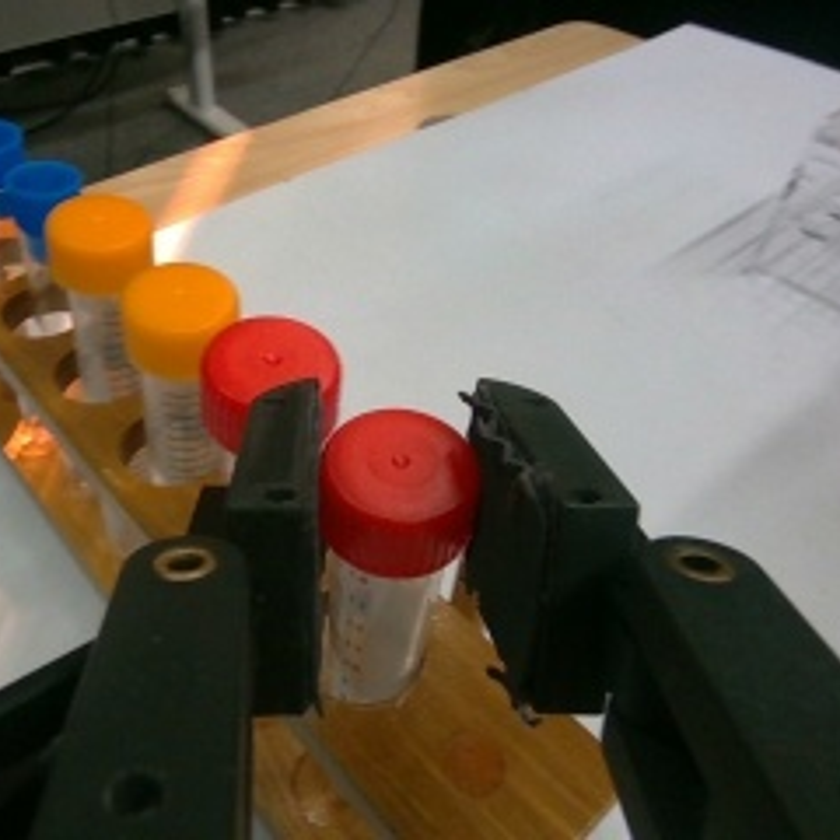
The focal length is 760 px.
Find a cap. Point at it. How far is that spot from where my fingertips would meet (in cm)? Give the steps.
Where the fingertips would meet: pixel (393, 434), depth: about 11.2 cm
Cap: pixel (400, 470), depth: about 9.0 cm
Ahead = object depth - fingertip depth = 9.0 - 11.2 = -2.2 cm
Right of the fingertips: about -0.1 cm
Down from the fingertips: about 0.4 cm
Distance = sqrt(ahead^2 + right^2 + down^2) = sqrt((-2.2)^2 + (-0.1)^2 + 0.4^2) = 2.2 cm
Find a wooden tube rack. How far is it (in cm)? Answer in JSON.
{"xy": [425, 768], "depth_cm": 10.7}
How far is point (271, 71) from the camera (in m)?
2.04
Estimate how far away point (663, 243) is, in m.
0.38
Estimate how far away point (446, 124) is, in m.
0.46
